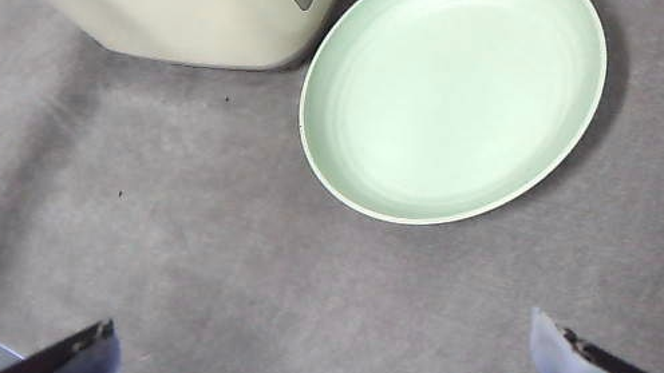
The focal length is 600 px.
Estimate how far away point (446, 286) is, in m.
0.365
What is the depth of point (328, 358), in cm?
38.1
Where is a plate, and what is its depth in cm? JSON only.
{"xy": [453, 84], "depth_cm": 39.1}
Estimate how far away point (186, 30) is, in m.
0.445
